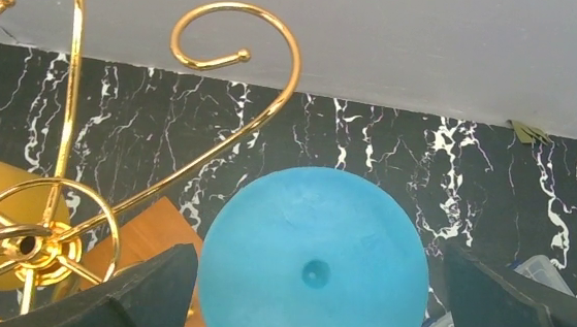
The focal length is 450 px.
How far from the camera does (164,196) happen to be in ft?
1.643

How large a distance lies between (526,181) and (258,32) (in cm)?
36.8

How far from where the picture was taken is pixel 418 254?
0.488 ft

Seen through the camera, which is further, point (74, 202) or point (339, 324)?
point (74, 202)

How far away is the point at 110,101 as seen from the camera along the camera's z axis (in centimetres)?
54.6

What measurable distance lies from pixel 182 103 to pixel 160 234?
165 mm

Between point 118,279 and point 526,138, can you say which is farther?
point 526,138

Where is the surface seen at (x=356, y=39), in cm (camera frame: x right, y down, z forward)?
(7.1, -12.8, 46.9)

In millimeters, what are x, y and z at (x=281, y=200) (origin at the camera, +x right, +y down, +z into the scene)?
(-2, 13, 153)

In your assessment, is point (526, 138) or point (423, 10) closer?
point (423, 10)

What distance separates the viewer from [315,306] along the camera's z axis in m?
0.140

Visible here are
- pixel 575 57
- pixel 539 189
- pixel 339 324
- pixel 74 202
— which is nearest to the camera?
pixel 339 324

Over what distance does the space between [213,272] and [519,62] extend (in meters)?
0.439

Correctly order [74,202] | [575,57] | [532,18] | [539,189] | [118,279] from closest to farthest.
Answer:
[118,279], [532,18], [575,57], [74,202], [539,189]

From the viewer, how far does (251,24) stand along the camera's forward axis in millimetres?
472

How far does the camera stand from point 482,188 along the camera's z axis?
1.735ft

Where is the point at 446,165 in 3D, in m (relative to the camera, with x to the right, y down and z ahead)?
(0.194, 0.003, 0.537)

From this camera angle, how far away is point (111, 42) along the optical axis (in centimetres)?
53.4

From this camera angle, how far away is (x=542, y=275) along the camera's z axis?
45.0 centimetres

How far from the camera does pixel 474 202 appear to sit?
20.54 inches

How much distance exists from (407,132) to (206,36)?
259 mm

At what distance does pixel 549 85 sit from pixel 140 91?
47.1cm

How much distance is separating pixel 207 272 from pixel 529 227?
489mm
